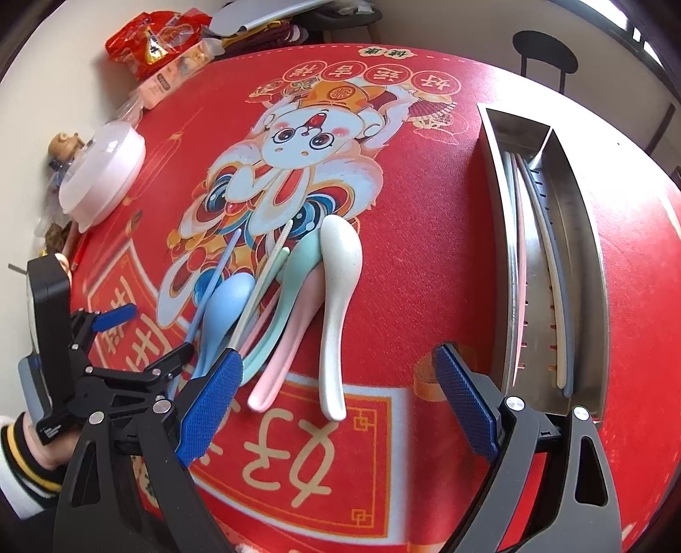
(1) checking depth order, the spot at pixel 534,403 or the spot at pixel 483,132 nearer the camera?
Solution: spot at pixel 534,403
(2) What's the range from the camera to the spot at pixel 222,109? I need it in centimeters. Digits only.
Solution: 34.1
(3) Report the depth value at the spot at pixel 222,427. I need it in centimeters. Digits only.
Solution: 17.7
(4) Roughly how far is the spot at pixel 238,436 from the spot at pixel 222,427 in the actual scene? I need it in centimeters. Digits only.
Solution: 1.6
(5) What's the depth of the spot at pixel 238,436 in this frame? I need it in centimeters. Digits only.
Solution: 17.3
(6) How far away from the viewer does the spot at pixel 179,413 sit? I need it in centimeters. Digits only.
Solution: 7.2
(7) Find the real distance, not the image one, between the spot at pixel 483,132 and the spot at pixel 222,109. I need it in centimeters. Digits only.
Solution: 39.1
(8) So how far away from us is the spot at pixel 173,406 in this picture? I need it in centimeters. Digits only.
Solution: 7.2
